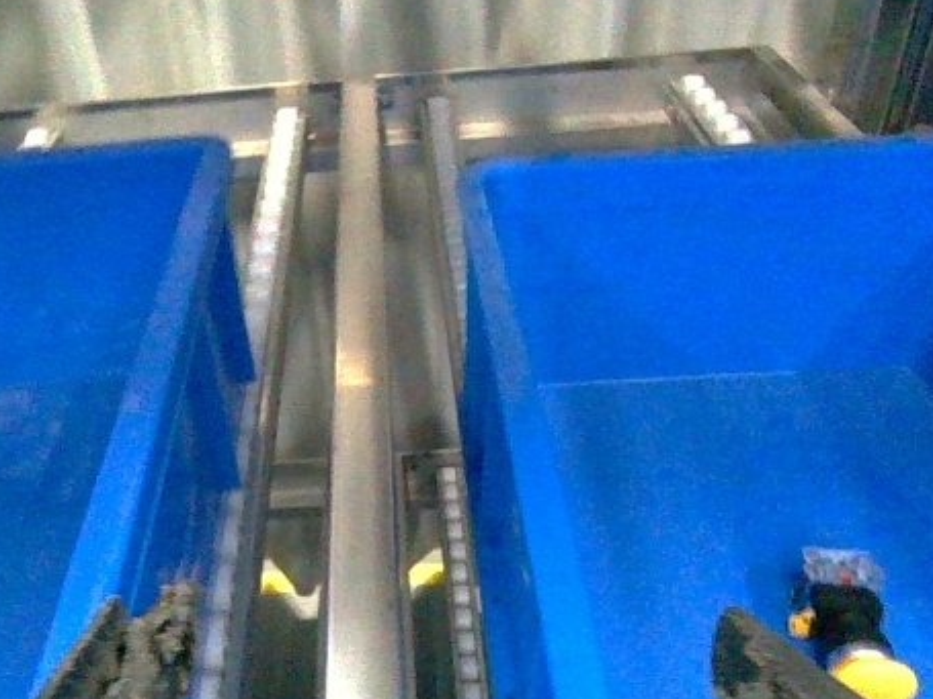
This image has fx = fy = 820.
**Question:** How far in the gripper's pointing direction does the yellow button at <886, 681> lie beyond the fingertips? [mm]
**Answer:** 191 millimetres ahead.

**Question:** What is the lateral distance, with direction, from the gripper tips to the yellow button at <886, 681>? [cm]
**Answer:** Something like 22.3 centimetres to the right.

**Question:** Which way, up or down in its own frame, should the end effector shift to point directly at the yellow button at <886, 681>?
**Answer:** Move down.

